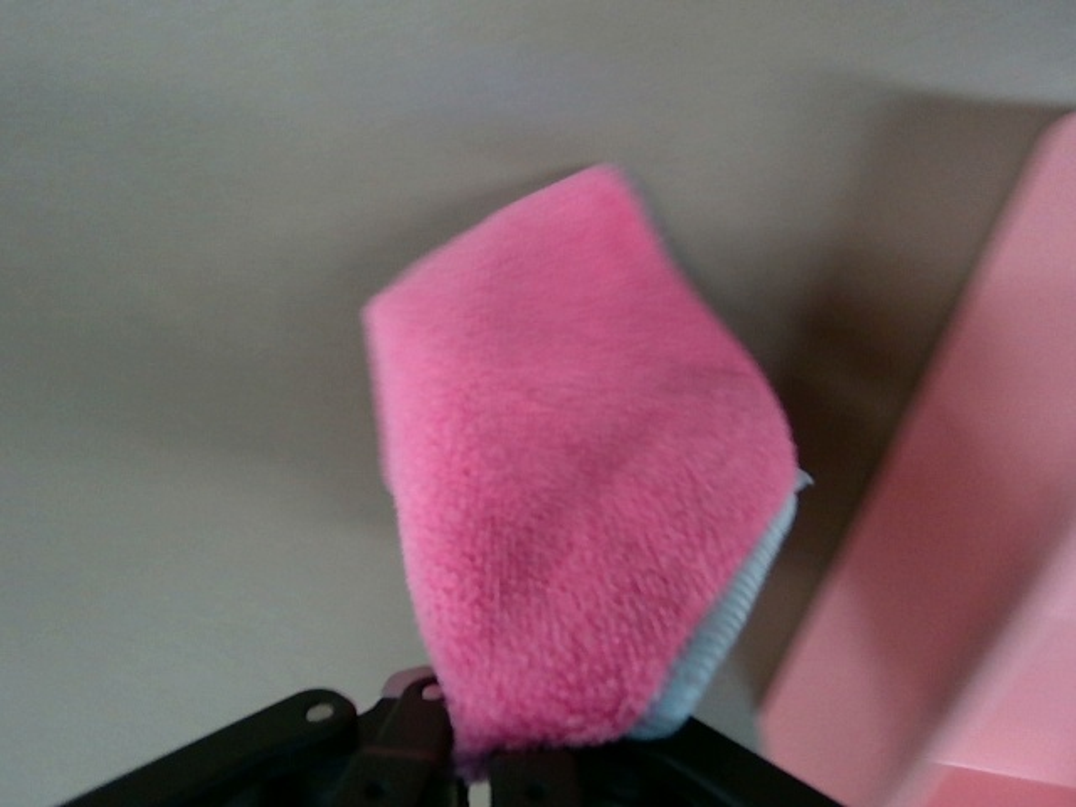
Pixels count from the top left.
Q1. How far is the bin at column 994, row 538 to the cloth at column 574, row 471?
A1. Approx. 14.7 cm

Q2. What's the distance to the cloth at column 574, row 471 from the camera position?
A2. Approx. 13.5 cm

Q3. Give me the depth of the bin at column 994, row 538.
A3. Approx. 19.7 cm

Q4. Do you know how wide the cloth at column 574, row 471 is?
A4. Approx. 8.7 cm

